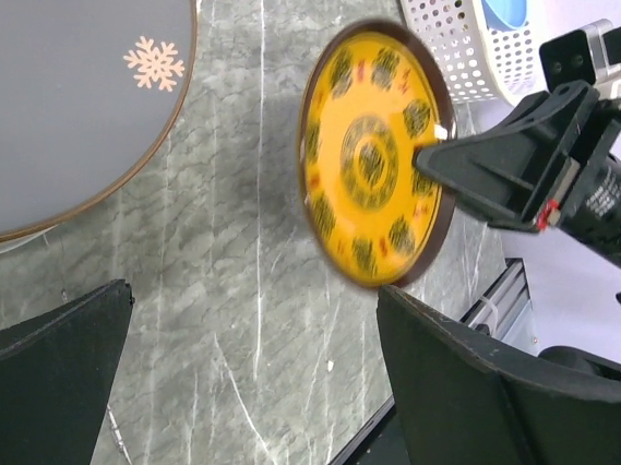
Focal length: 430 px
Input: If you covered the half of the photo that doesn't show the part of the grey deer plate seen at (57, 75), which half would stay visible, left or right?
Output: left
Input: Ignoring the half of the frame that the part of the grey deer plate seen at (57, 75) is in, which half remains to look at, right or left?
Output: right
